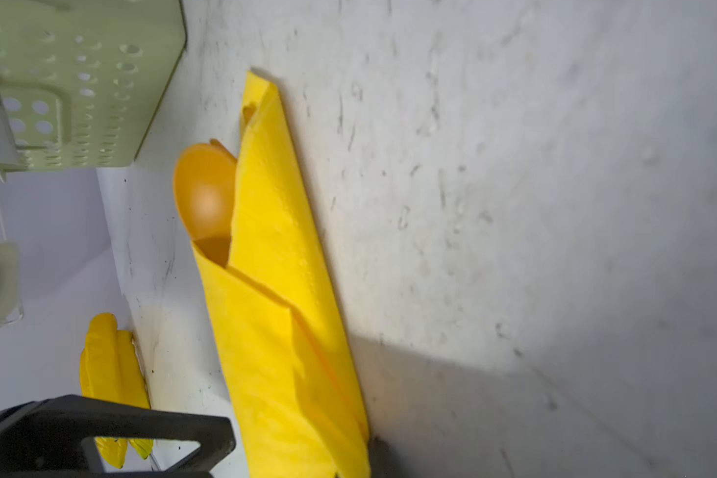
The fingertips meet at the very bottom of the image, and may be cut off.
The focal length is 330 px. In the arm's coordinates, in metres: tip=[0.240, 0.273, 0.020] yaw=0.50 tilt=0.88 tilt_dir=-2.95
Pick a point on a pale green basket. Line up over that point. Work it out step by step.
Pale green basket: pixel (69, 53)
Spot straight below the gripper: (376, 446)
Error right in the picture ~ -0.145 m
Error up in the picture ~ 0.123 m
Picture right, in the arm's axes = (cos(yaw), sin(yaw)) = (cos(0.50), sin(0.50)) = (0.878, 0.479)
Picture up, in the arm's axes = (-sin(yaw), cos(yaw)) = (-0.479, 0.878)
Move = error right * picture right + error up * picture up = -0.145 * (0.878, 0.479) + 0.123 * (-0.479, 0.878) = (-0.186, 0.039) m
Target = tip + move = (0.240, 0.273) + (-0.186, 0.039) = (0.054, 0.312) m
Distance to move = sqrt((-0.186)**2 + 0.039**2) = 0.190 m
Lined up before the move (within 0.02 m)? 0.190 >= 0.02, so no
